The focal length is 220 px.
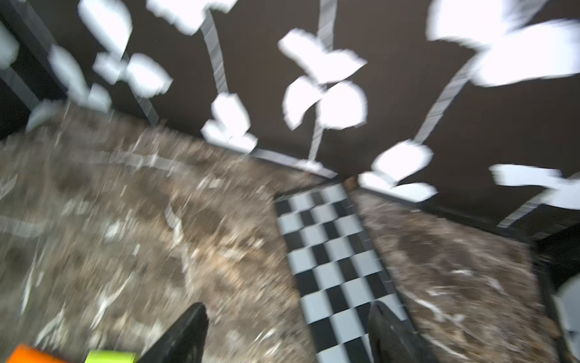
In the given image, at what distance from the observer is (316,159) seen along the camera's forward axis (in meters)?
0.482

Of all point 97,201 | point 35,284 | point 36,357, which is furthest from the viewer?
point 97,201

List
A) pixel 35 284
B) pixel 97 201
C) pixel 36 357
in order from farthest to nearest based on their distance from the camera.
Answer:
pixel 97 201 → pixel 35 284 → pixel 36 357

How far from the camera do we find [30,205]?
39.3 cm

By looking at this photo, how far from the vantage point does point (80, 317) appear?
0.966 feet

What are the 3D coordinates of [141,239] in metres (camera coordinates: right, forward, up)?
(-0.262, 0.367, -0.095)

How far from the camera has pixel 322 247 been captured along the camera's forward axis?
34.5cm

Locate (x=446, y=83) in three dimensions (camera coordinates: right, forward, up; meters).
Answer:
(0.211, 0.302, 0.123)

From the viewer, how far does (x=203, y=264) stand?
349 mm

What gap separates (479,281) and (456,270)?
0.114ft

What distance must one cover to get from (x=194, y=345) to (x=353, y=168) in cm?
42.8

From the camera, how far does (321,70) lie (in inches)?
13.62

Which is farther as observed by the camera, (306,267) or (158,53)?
(158,53)

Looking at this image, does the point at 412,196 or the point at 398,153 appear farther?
the point at 412,196

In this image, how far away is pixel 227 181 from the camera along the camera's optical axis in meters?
0.449

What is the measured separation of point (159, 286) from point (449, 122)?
503 millimetres

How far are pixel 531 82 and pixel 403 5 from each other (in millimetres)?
178

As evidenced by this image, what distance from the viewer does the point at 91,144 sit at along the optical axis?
490mm

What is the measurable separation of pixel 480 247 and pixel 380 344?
0.443m

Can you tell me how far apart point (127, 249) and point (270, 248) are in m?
0.244

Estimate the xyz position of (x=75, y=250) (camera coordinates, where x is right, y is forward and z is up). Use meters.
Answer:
(-0.363, 0.349, -0.109)

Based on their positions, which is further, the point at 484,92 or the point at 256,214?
the point at 256,214

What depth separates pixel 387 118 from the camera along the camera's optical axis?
14.29 inches
